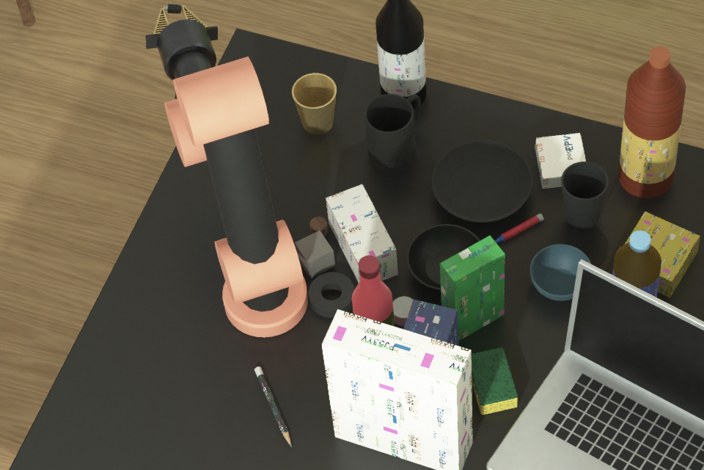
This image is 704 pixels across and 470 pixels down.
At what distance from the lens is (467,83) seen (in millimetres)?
4053

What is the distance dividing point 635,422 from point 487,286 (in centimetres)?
29.5

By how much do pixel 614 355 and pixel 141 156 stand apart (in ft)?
4.813

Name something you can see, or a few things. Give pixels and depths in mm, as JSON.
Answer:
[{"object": "cylinder", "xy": [318, 225], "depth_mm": 3038}, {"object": "marker", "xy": [520, 228], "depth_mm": 3028}]

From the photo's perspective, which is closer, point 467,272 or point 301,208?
point 467,272

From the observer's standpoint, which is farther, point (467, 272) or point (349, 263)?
point (349, 263)

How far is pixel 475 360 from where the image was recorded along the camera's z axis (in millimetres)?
2873

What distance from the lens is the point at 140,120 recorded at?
4.051 m

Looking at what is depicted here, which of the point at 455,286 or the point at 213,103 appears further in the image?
the point at 455,286

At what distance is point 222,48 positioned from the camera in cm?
414.5

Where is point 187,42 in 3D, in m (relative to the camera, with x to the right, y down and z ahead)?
(-0.247, -0.287, 2.872)

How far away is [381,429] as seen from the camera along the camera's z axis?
109.32 inches

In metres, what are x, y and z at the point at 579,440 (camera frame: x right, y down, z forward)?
(0.334, 0.302, 2.815)

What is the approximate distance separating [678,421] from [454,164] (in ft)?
1.873

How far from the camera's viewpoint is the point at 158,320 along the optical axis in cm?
298.8

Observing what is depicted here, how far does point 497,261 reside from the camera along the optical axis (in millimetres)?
2814

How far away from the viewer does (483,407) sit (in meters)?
2.843

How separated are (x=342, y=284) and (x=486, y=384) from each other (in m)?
0.290
